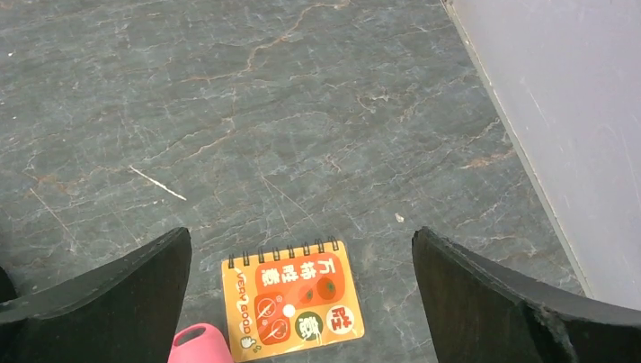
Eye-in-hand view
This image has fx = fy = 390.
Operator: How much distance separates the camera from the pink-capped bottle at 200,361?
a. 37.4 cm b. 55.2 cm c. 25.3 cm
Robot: c. 25.3 cm
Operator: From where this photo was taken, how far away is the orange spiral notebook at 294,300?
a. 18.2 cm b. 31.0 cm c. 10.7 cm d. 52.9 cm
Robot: b. 31.0 cm
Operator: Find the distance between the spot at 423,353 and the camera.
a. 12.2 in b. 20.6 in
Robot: a. 12.2 in
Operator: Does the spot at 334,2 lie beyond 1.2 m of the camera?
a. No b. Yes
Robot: a. No
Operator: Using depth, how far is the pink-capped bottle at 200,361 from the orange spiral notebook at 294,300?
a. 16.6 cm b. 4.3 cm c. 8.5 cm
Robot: c. 8.5 cm
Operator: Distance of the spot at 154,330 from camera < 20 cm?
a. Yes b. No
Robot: a. Yes
